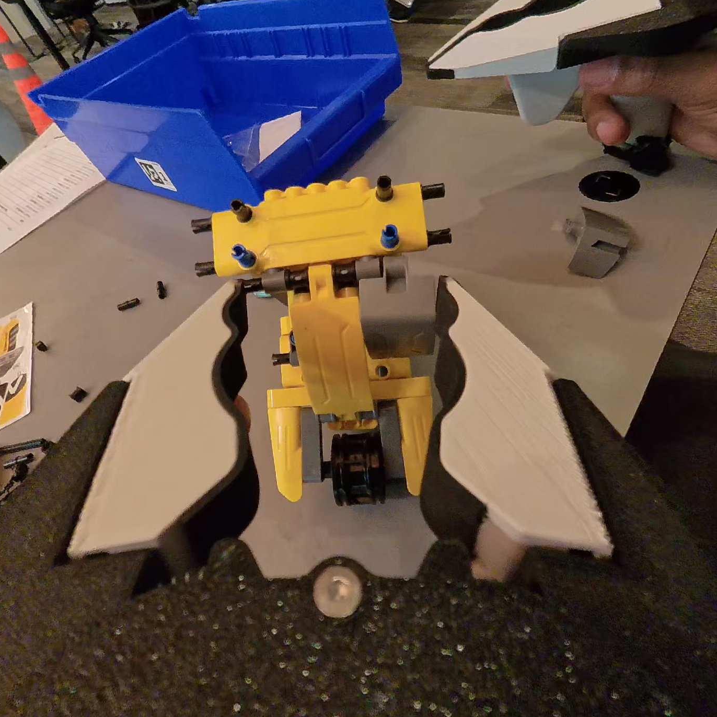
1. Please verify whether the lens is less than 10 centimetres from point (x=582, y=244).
no
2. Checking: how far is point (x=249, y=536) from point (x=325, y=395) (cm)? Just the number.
9.0
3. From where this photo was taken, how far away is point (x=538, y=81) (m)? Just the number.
0.218
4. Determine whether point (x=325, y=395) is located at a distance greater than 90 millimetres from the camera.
yes
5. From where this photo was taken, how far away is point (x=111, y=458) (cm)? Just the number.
7.3
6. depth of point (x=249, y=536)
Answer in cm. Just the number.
19.9
